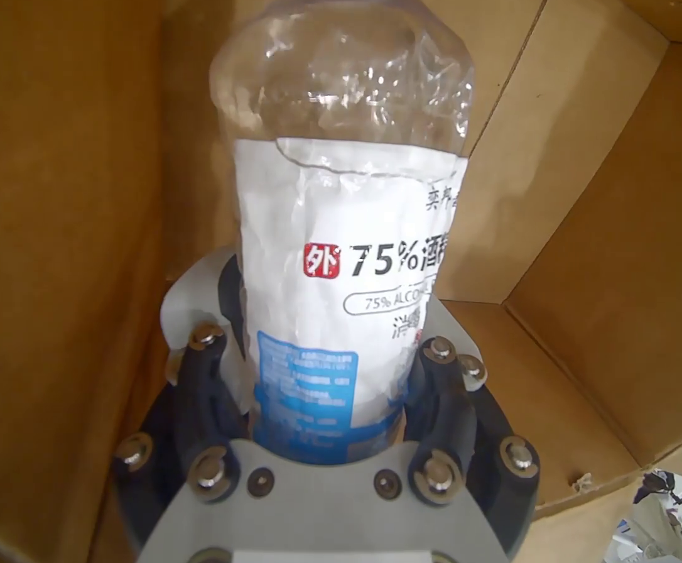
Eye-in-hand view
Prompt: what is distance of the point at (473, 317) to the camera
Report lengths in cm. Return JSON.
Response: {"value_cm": 25.4}

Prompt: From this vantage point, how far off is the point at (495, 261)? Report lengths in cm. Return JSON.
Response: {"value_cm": 24.9}

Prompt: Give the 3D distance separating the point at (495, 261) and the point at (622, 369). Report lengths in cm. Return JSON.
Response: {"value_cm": 11.0}

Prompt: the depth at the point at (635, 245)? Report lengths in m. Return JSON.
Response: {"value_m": 0.196}

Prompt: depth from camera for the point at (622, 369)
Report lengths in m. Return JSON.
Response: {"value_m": 0.204}

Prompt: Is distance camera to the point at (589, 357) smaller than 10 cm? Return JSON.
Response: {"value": false}

